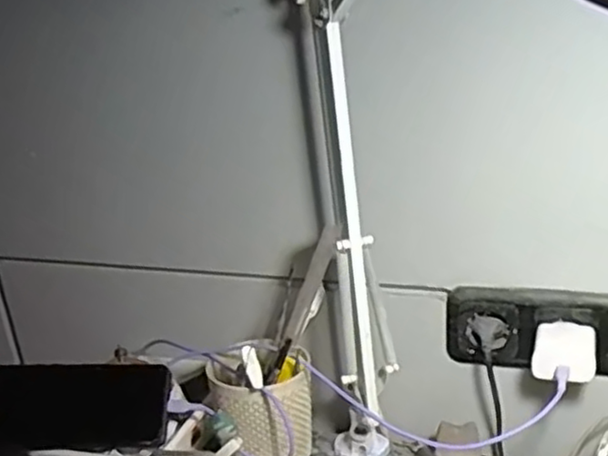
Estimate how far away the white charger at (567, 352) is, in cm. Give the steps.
Edges: (530, 360), (596, 360)
Actual size ≈ 5.9 cm
Size in the image = 596 - 530 = 66 px
Focal length ≈ 720 px
Depth = focal length · actual size / size in the image = 720 · 5.9 / 66 = 64.4 cm
